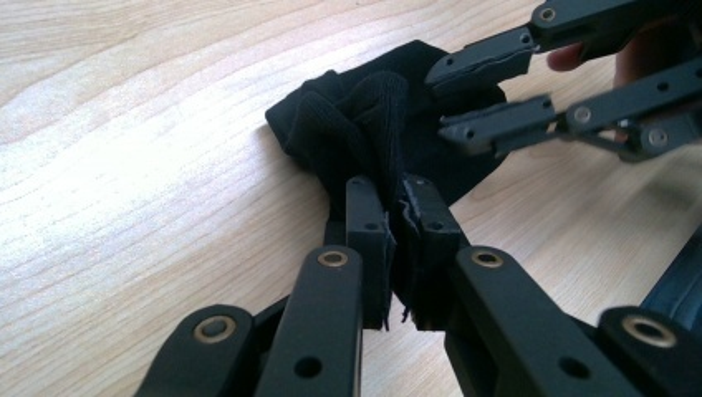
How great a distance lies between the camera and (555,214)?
8.73 inches

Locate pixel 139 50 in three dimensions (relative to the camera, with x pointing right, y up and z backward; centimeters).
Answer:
(-8.4, 5.9, -14.1)

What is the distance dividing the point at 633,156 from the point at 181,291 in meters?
0.172

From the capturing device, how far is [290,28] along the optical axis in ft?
0.557

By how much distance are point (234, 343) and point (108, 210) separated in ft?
0.332

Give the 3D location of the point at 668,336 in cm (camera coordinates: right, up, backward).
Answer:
(4.8, -2.1, -5.4)

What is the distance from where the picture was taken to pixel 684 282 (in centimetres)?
26.1

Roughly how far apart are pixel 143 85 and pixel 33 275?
76 mm

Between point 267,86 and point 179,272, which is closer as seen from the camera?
point 179,272

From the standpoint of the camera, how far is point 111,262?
4.92 inches

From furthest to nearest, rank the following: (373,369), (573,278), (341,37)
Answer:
(573,278), (341,37), (373,369)

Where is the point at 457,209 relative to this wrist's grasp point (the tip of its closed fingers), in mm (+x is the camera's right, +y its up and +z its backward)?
(47, -4, -80)

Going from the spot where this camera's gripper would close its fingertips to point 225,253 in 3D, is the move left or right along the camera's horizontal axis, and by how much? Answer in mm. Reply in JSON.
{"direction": "left", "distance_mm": 59}

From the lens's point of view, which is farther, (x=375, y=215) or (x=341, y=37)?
(x=341, y=37)

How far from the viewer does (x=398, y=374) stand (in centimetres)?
16.1

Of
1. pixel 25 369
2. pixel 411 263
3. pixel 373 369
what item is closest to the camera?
pixel 411 263

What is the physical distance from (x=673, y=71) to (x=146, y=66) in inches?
7.54

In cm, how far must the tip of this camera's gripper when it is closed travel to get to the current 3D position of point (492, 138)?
5.7

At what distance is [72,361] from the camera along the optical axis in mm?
116

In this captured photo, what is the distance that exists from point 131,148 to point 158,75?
3.2 centimetres

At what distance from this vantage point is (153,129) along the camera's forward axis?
13.8 cm

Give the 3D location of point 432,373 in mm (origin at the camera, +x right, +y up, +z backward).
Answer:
(38, -82, -168)

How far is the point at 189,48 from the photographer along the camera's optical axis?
5.86 inches

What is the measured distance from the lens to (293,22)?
171 mm

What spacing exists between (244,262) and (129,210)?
0.045 metres

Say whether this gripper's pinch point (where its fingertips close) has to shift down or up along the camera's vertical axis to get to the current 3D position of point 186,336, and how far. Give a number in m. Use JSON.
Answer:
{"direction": "down", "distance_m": 0.020}

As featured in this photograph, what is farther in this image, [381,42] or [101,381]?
[381,42]
